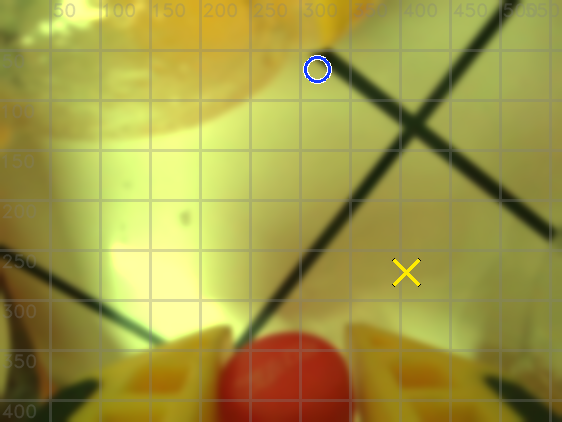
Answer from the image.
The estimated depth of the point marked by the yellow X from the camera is 10.5 centimeters.
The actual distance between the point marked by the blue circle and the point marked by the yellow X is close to 6.4 centimeters.
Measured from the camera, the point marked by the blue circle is 8.9 centimeters away.
